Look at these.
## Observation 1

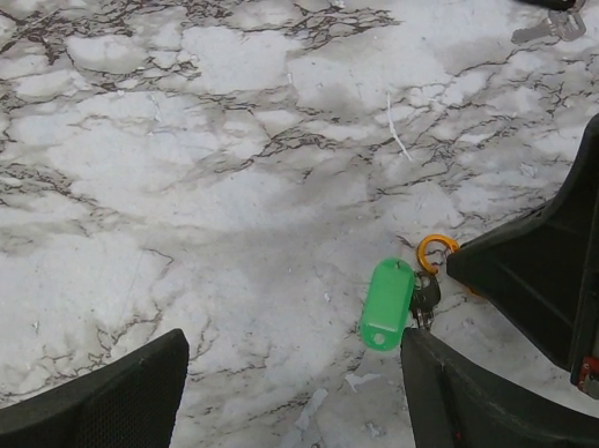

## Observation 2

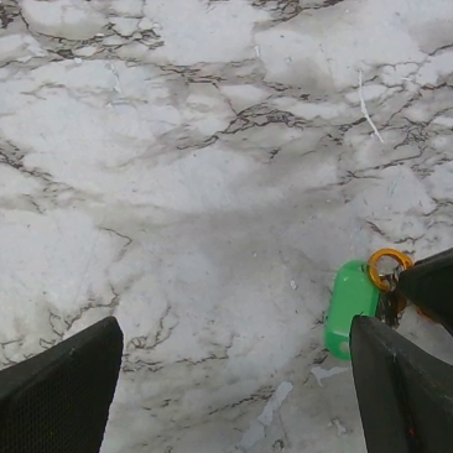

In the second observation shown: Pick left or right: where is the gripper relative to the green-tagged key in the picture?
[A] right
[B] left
[B] left
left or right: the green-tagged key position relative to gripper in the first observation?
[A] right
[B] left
[A] right
